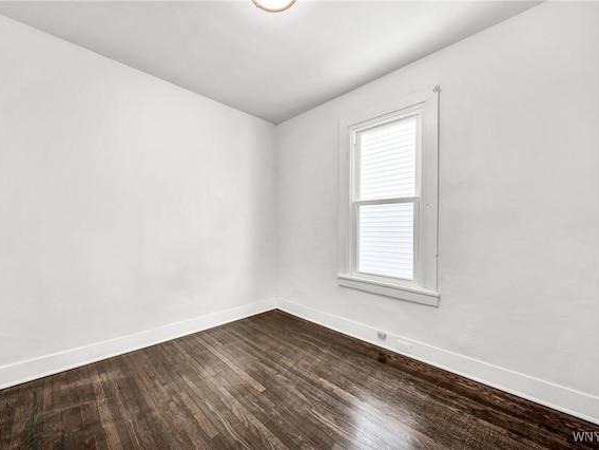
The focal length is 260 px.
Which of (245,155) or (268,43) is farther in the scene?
(245,155)

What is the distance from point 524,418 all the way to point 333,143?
9.20 feet

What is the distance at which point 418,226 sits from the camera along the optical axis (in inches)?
93.8

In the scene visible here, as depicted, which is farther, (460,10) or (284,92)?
(284,92)

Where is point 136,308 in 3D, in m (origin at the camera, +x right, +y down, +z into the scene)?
(-1.59, 0.82, 2.56)

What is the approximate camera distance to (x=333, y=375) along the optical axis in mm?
2102

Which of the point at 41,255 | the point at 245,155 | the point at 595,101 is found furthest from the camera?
the point at 245,155

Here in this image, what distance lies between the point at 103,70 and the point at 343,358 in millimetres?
3369

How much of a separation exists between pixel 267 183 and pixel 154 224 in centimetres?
160

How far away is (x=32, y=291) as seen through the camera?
203 cm

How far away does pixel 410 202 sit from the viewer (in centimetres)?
246

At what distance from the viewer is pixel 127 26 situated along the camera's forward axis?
79.0 inches

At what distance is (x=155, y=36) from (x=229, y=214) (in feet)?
6.13

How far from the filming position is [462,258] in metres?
2.13

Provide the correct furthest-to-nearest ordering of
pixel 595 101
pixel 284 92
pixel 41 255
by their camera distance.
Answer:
pixel 284 92 → pixel 41 255 → pixel 595 101

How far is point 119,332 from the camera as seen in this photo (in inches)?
96.4

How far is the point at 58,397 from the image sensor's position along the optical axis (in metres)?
1.82

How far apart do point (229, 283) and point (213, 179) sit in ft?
4.29

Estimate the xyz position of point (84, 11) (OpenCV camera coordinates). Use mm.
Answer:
(-1530, -1521, 1862)

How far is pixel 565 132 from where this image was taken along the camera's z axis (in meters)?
1.71

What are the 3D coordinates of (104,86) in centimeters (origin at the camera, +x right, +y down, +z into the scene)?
(-175, -125, 235)

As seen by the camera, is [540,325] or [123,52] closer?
[540,325]

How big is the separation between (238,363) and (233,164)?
7.49 feet
